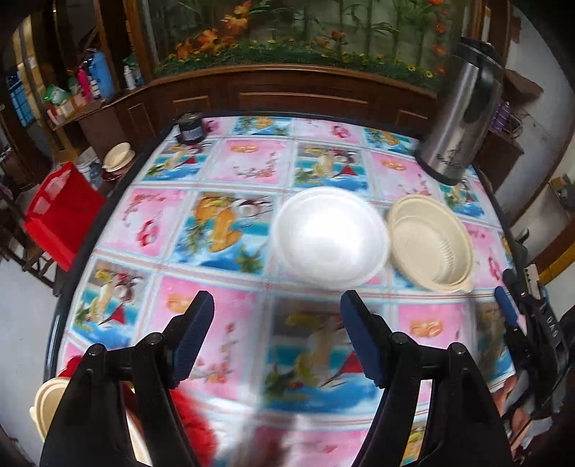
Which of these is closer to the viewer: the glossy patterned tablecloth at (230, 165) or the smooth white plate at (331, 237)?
It looks like the smooth white plate is nearer.
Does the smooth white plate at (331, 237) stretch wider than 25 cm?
no
